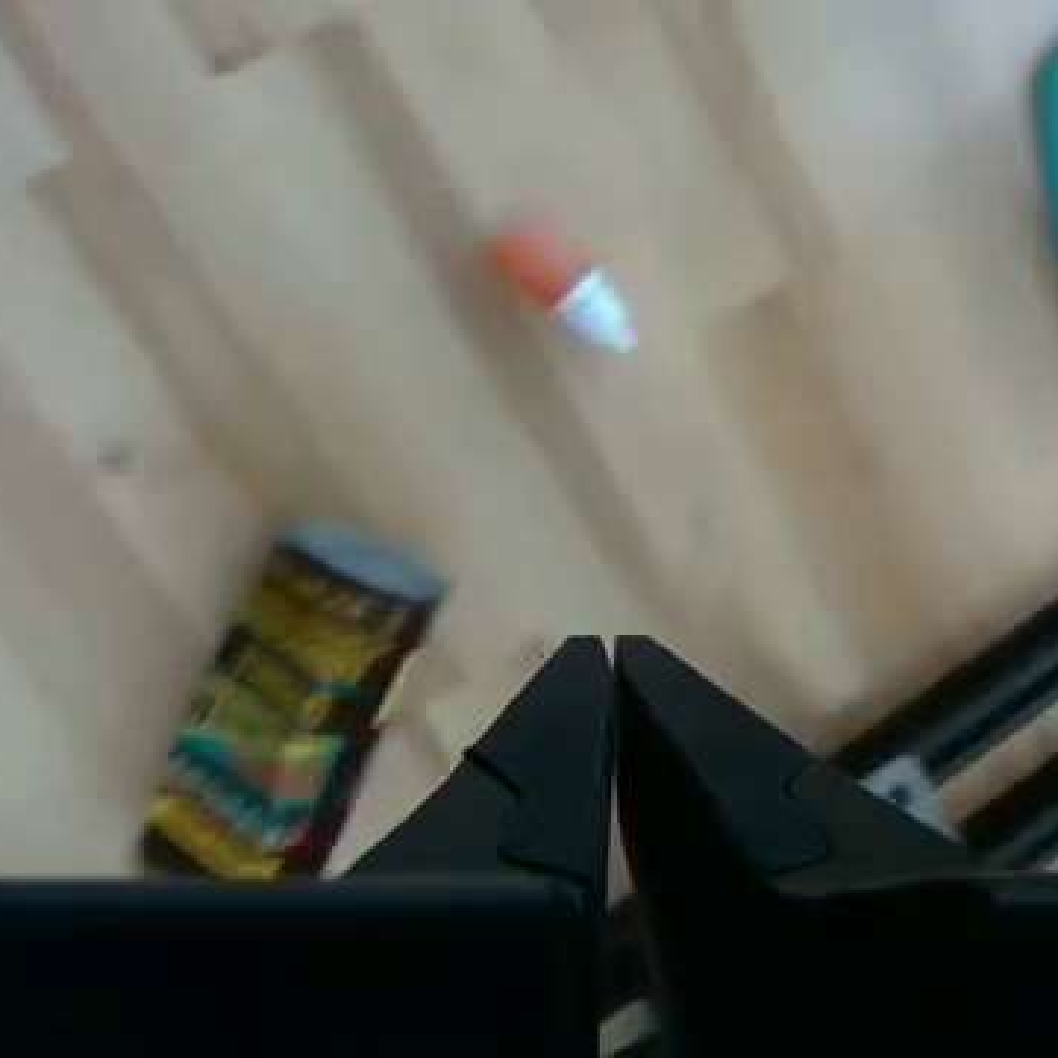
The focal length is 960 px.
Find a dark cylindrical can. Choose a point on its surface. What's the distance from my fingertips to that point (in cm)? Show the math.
Where the fingertips would meet: pixel (631, 689), depth ≈ 10.9 cm
Dark cylindrical can: pixel (271, 747), depth ≈ 24.3 cm
Ahead = object depth - fingertip depth = 24.3 - 10.9 = 13.4 cm
Right of the fingertips ≈ -7.8 cm
Down from the fingertips ≈ 3.8 cm
Distance = sqrt(ahead^2 + right^2 + down^2) = sqrt(13.4^2 + (-7.8)^2 + 3.8^2) = 16.0 cm
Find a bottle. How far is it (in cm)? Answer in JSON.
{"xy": [539, 260], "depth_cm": 27.4}
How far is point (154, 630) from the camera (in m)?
0.275
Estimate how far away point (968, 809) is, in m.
0.333
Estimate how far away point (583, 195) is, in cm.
28.4
